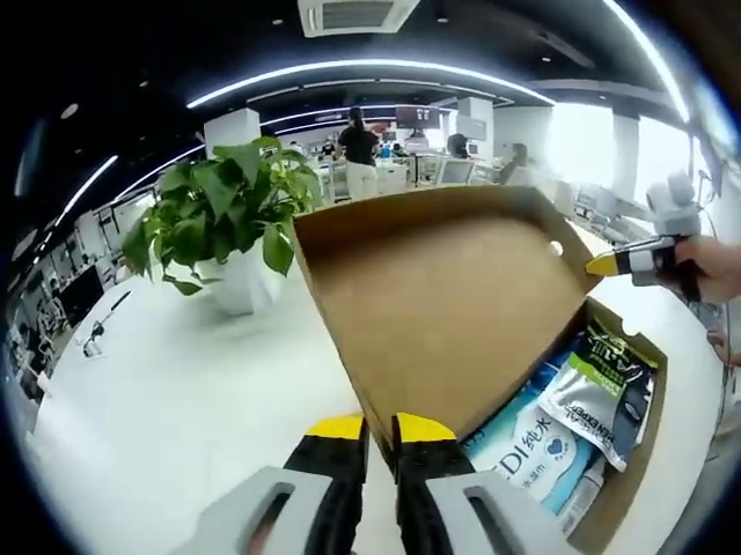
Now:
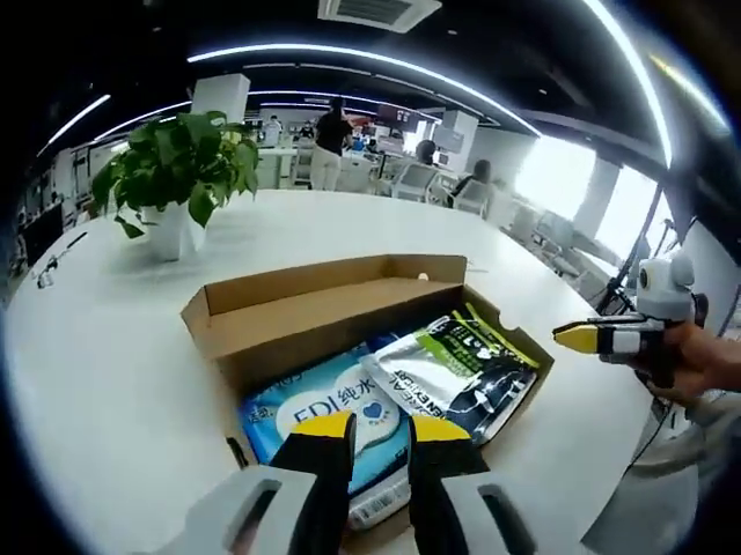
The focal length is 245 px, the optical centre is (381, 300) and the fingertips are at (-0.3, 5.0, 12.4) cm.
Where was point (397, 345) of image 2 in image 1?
[560, 376]
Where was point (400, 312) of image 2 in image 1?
[555, 341]
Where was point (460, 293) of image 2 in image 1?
[586, 307]
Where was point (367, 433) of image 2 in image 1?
[555, 466]
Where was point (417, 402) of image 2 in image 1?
[590, 428]
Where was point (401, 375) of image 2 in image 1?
[572, 406]
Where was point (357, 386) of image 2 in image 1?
[536, 428]
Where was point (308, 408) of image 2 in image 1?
[498, 464]
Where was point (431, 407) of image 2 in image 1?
[600, 429]
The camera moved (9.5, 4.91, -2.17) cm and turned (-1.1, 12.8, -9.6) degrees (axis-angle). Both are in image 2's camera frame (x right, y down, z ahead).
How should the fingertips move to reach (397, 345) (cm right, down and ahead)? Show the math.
Same point in image 1: (560, 376)
Lens distortion: too large to triangulate
Depth ≈ 23.0 cm
Right of the camera = (x - centre x) · depth / focal length = (397 - 381) · 23.0 / 245 = 1.5 cm
Down from the camera = (y - centre y) · depth / focal length = (345 - 300) · 23.0 / 245 = 4.2 cm
Offset = (right, down, depth) - fingertips = (1.5, 4.2, 23.0) - (-0.3, 5.0, 12.4) = (1.8, -0.8, 10.6) cm
Between the fingers? no
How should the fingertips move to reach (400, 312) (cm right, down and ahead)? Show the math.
Same point in image 1: (555, 341)
Lens distortion: too large to triangulate
Depth ≈ 24.8 cm
Right of the camera = (x - centre x) · depth / focal length = (400 - 381) · 24.8 / 245 = 1.9 cm
Down from the camera = (y - centre y) · depth / focal length = (312 - 300) · 24.8 / 245 = 1.2 cm
Offset = (right, down, depth) - fingertips = (1.9, 1.2, 24.8) - (-0.3, 5.0, 12.4) = (2.2, -3.8, 12.4) cm
Between the fingers? no
